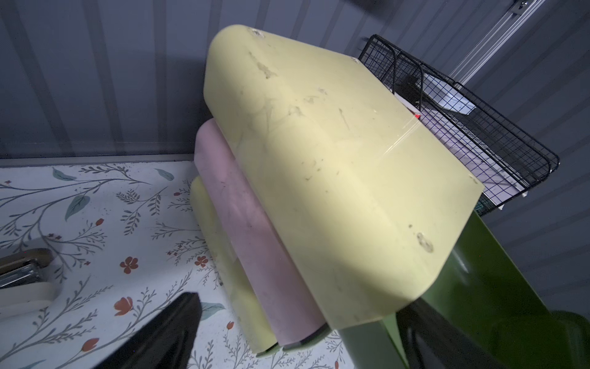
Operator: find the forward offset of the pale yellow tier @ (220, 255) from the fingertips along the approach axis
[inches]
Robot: I'd say 4.2 in.
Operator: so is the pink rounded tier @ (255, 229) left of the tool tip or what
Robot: Yes
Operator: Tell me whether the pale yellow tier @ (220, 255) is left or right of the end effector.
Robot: left
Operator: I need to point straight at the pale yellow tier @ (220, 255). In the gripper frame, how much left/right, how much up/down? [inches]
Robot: Go 3.2 in to the left and 3.1 in down.
